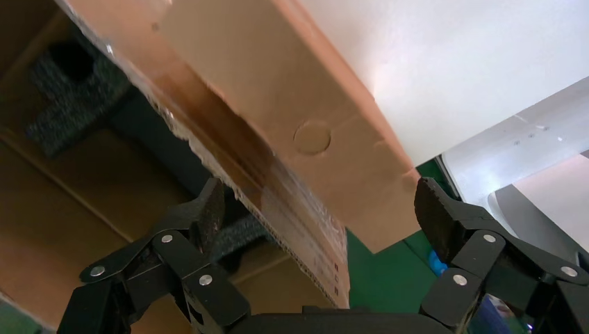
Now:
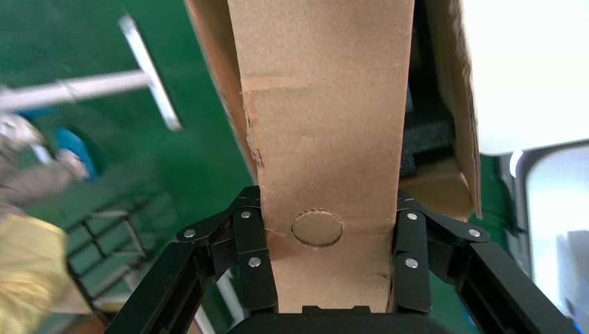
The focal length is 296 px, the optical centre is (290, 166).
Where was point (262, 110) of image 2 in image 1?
moved
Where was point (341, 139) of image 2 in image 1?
moved
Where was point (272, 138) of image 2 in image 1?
moved
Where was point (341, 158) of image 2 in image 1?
moved
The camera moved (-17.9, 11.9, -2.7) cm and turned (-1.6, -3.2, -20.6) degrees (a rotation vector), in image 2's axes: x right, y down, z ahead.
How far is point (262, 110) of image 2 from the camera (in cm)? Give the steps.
Match in image 1: it moved, so can't triangulate
Estimated depth ≈ 10.5 cm
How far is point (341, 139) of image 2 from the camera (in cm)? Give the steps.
Match in image 1: it moved, so can't triangulate
Estimated depth ≈ 10.6 cm
